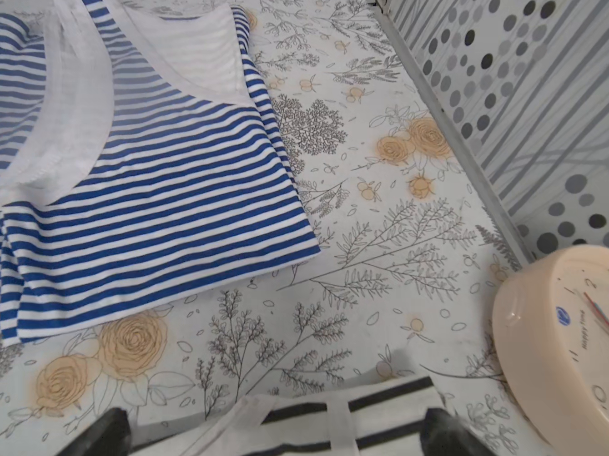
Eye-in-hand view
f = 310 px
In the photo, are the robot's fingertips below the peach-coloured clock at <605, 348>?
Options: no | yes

yes

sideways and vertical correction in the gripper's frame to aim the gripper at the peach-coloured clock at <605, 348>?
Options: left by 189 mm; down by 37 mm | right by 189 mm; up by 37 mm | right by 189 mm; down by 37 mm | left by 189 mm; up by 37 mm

right by 189 mm; down by 37 mm

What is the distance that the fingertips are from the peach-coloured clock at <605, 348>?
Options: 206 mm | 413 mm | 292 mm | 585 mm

206 mm

